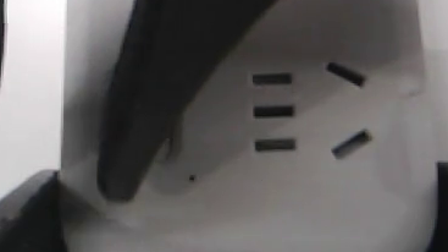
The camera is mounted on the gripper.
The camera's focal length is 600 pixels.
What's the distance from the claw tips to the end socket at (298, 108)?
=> Roughly 2.8 cm.
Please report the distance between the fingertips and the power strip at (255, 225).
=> Roughly 1.2 cm.
